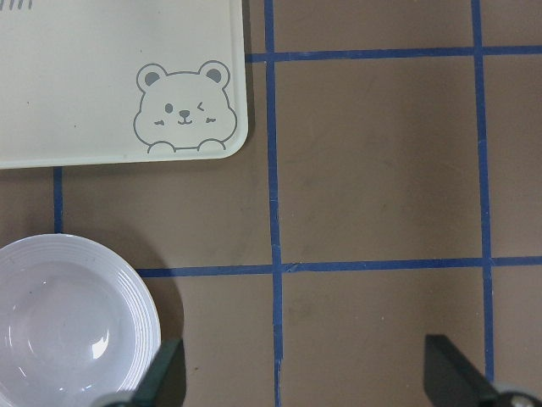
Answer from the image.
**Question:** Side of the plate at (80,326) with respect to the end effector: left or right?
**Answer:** left

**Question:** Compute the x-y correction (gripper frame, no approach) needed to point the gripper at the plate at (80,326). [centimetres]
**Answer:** left 22.9 and down 11.0

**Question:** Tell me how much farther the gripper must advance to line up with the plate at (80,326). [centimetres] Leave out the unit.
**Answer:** 27.0

